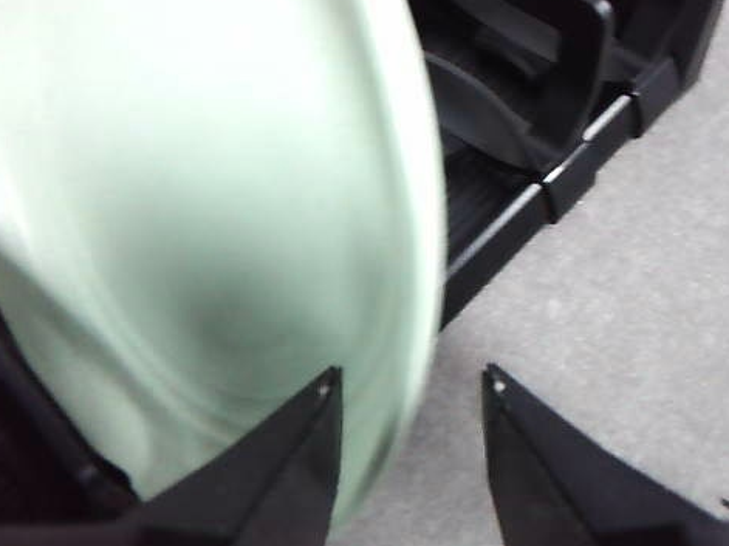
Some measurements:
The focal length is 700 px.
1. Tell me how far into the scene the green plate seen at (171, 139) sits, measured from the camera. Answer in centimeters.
18.3 cm
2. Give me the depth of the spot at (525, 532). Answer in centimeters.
10.4 cm
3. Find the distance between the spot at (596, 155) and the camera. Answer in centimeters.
24.7 cm
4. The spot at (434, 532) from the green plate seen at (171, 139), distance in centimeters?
13.5 cm
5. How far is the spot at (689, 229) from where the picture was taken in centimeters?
24.0 cm
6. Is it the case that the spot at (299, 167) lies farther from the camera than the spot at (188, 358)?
no
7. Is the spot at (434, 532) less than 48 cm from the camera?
yes
